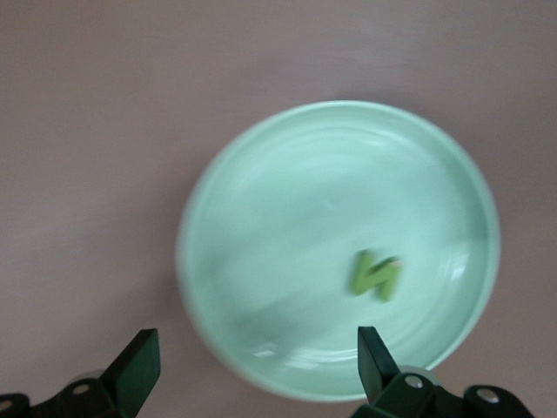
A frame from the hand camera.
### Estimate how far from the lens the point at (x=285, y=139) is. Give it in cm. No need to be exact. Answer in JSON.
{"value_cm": 21}

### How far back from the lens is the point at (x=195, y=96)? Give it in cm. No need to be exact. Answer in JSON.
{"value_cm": 22}

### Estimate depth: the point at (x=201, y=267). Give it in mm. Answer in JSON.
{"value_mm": 220}

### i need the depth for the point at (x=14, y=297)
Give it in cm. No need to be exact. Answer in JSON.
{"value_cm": 24}

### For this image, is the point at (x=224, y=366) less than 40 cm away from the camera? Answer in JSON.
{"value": true}

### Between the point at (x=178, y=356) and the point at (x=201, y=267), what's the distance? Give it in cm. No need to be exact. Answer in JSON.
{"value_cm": 9}

